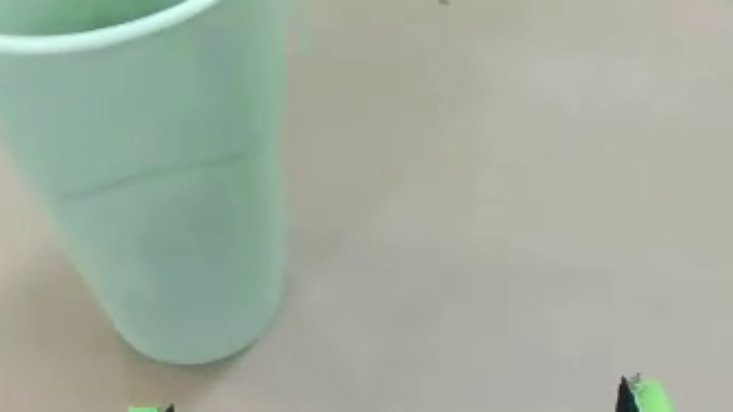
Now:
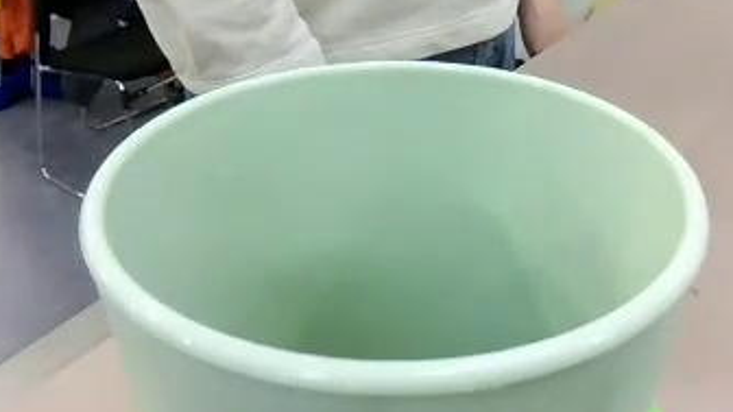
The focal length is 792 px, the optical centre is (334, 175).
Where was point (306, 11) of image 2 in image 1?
out of view
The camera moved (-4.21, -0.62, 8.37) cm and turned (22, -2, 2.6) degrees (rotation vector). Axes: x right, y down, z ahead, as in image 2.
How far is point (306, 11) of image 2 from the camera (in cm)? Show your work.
Same point in image 1: out of view, so can't triangulate
Estimated depth ≈ 56.5 cm
